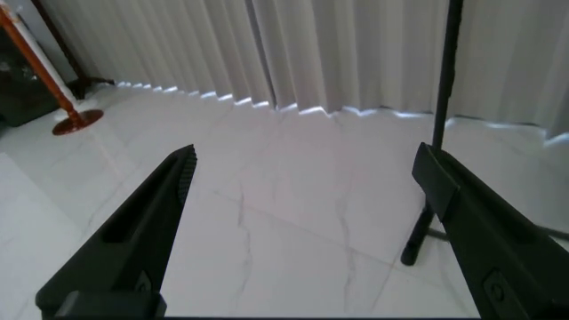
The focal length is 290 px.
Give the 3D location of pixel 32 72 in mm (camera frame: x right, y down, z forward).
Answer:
(-2211, -795, 2526)

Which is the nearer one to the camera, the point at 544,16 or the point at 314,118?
the point at 544,16

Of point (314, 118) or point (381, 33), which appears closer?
point (381, 33)

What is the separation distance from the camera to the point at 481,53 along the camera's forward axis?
116.2cm

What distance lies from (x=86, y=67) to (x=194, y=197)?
110.21 inches

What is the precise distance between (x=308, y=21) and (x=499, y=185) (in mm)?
1092

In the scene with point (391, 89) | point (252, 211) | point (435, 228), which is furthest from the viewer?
point (391, 89)

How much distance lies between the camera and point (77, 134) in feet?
7.141

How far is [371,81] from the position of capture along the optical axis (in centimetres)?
150.5

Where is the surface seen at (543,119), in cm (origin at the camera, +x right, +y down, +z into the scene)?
(107.1, -17.4, 116.8)

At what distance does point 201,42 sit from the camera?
1.878 meters

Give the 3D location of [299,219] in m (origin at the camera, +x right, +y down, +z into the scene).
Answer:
(0.064, 0.217, 1.093)

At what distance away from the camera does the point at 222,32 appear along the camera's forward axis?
1716mm

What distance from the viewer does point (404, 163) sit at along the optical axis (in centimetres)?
121.4

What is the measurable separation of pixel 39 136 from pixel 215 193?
2006 millimetres

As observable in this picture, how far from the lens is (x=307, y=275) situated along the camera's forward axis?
35.65 inches

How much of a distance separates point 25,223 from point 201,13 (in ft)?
4.843

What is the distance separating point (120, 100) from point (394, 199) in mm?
2500

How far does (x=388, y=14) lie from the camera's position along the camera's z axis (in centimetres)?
125.3

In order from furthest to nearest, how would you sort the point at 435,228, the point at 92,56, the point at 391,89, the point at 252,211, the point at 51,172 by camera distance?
the point at 92,56 > the point at 51,172 > the point at 391,89 > the point at 252,211 > the point at 435,228

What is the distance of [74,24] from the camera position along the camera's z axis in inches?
106.37

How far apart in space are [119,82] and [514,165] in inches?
128.24

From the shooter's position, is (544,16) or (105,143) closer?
(544,16)
